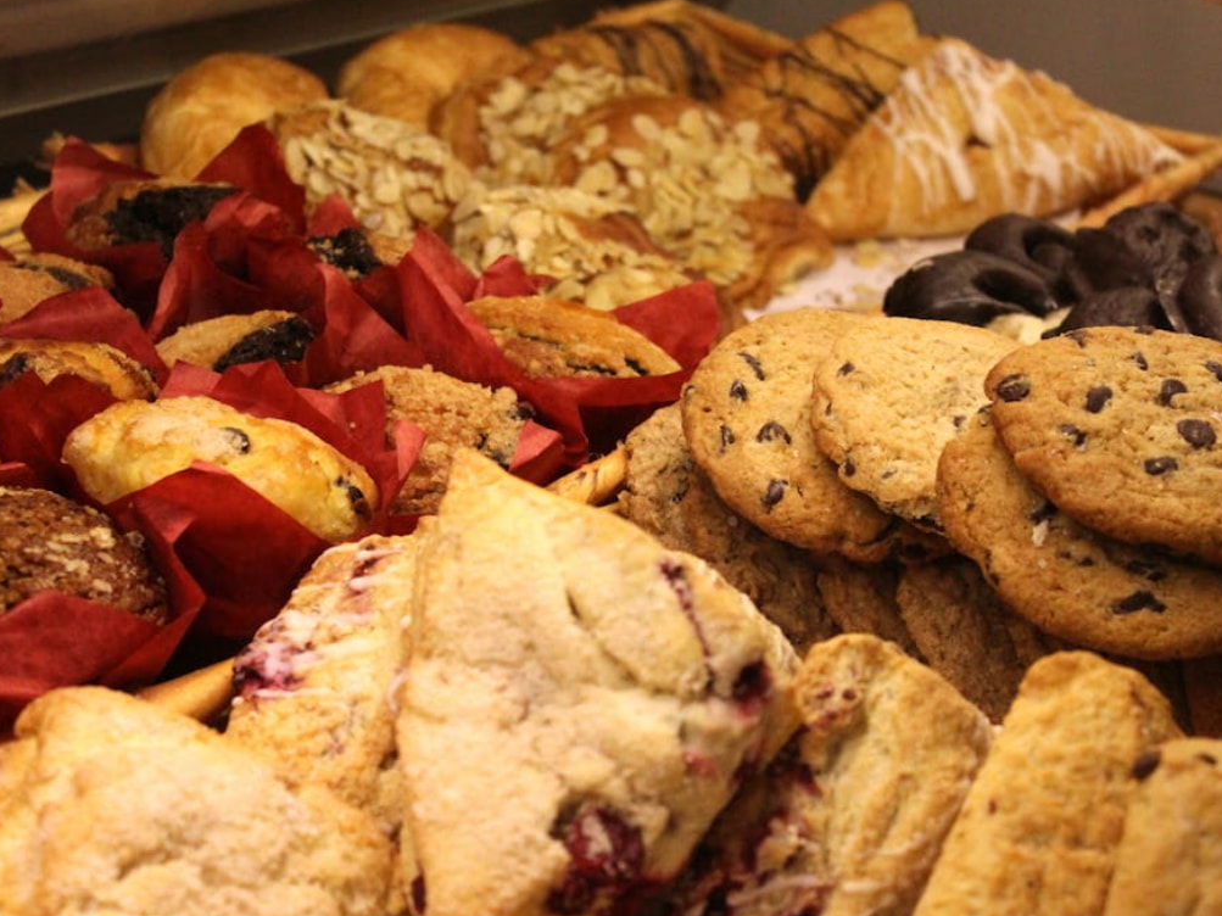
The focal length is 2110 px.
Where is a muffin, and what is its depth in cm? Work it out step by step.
Location: (230, 448)
Edges: (72, 433), (378, 492)
Apparent size = √((378 - 72)² + (492 - 433)²) = 312 px
Actual size ≈ 8.9 cm
Depth = focal length × actual size / apparent size = 2110 × 8.9 / 312 = 60.2 cm
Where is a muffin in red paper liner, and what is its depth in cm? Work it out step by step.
Location: (240, 514)
Edges: (185, 568), (363, 389)
Apparent size = √((363 - 185)² + (568 - 389)²) = 252 px
Actual size ≈ 7.1 cm
Depth = focal length × actual size / apparent size = 2110 × 7.1 / 252 = 59.4 cm
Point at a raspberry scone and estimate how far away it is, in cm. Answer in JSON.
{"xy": [568, 711], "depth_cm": 48.3}
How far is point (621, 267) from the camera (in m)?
0.84
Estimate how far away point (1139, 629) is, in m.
0.54
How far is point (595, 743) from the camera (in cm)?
47.8
